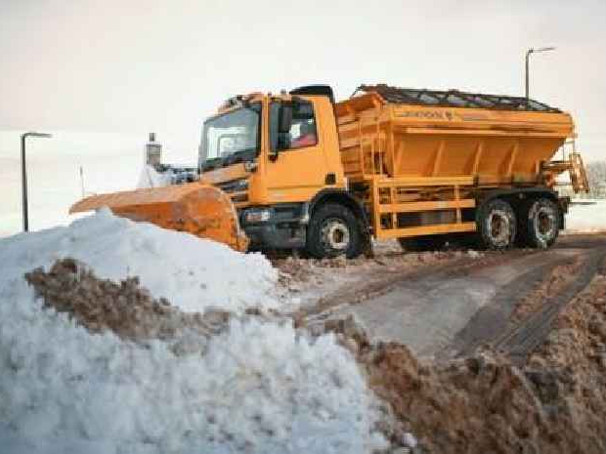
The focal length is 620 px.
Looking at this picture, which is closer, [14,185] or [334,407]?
[334,407]

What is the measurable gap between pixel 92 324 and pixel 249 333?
3.69ft

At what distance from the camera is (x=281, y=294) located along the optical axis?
285 inches

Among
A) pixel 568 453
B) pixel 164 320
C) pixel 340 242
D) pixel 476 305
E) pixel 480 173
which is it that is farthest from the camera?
pixel 480 173

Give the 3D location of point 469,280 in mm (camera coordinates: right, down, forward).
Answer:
(2245, 724, 8357)

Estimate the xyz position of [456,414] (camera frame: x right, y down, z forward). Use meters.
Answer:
(1.00, 1.22, 4.03)

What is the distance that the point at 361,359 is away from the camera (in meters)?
4.44

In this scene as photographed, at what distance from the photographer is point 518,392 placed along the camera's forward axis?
4204 millimetres

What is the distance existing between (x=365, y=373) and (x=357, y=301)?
9.03 ft

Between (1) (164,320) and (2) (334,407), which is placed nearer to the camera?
(2) (334,407)

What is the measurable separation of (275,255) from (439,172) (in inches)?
145

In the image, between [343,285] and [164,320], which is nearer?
[164,320]

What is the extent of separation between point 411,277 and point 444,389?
4304 millimetres

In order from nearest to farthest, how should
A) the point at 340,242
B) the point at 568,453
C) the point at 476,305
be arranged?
the point at 568,453 → the point at 476,305 → the point at 340,242

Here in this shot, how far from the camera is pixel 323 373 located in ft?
13.8

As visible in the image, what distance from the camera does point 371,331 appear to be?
5974mm

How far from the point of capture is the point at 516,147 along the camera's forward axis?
41.9 ft

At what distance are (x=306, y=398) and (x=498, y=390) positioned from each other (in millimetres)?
1341

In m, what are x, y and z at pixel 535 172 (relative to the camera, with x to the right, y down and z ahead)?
(4.99, -1.18, 13.34)

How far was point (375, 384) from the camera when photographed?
423cm

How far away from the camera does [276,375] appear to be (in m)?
4.12

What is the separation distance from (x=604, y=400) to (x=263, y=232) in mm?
5655

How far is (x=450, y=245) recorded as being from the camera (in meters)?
13.0
